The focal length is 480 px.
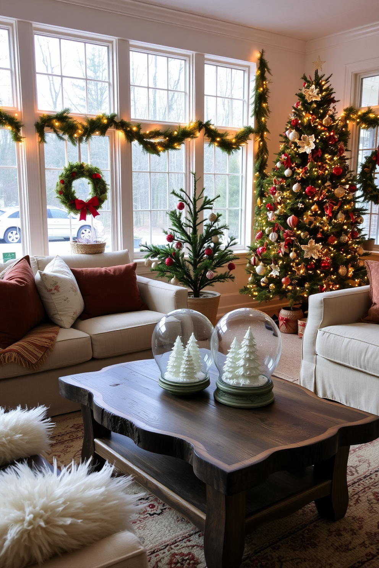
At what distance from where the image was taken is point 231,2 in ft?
13.8

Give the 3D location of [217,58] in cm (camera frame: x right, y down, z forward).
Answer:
(28, -226, 478)

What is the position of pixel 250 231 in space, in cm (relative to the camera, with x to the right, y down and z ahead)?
(68, -58, 528)

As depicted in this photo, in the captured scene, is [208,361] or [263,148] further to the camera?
[263,148]

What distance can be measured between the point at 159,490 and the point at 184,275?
2.67m

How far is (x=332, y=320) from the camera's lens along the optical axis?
9.75 feet

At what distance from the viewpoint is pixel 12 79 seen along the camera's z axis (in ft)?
12.4

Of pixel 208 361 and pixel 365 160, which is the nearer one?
pixel 208 361

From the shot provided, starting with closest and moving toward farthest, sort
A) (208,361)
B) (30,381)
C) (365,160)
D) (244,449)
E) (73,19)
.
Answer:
(244,449)
(208,361)
(30,381)
(73,19)
(365,160)

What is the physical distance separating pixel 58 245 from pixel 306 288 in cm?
226

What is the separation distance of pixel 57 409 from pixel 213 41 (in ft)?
12.3

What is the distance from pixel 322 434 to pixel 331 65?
475 cm

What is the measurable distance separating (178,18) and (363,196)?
2.46 m

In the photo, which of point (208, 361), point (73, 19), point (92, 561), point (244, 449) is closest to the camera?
point (92, 561)

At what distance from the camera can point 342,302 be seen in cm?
299

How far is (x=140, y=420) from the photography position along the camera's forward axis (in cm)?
167

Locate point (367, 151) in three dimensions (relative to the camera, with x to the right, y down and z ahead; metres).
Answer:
(1.87, -1.39, 5.00)

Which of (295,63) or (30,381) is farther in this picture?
(295,63)

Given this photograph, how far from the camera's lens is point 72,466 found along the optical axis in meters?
1.26

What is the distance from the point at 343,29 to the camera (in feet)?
16.0

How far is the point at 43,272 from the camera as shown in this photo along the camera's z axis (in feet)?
9.94

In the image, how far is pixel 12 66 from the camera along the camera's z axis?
3742 millimetres

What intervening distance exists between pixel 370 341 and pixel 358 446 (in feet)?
1.84
